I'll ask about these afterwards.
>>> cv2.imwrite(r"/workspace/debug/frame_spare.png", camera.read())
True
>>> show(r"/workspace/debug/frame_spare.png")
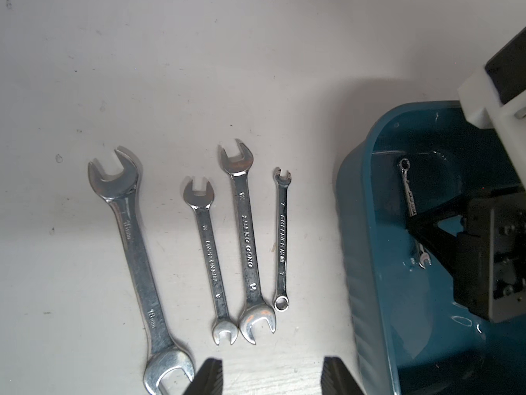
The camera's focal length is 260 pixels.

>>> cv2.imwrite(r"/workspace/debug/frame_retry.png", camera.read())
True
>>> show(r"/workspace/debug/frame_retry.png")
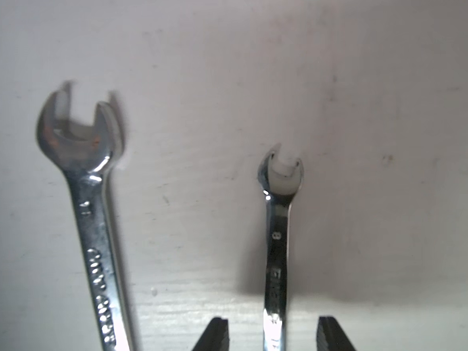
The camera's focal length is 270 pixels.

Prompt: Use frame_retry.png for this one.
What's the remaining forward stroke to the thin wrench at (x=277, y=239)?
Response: ~0.019m

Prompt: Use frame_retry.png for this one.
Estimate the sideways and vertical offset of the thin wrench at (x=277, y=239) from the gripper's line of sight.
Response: right: 0.003m, then up: 0.023m

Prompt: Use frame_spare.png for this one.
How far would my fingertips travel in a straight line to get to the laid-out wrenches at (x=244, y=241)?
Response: ~0.126m

